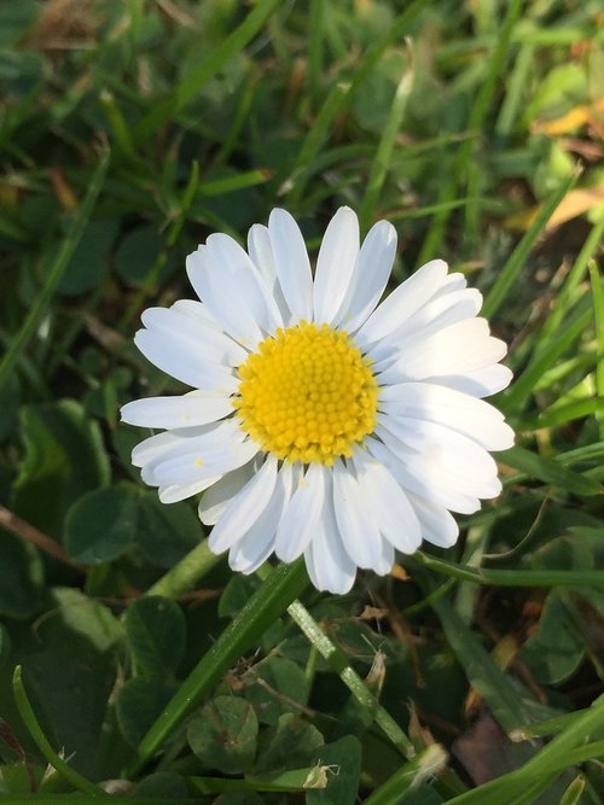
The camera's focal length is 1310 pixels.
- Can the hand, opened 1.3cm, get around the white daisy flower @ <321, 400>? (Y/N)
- N
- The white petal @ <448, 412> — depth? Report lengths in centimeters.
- around 8.0cm
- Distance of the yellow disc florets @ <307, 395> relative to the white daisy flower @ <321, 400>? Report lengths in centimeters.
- around 0.1cm
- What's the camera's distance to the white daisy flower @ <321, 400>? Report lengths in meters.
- around 0.080m
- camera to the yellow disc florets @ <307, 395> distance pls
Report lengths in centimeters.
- around 8.0cm
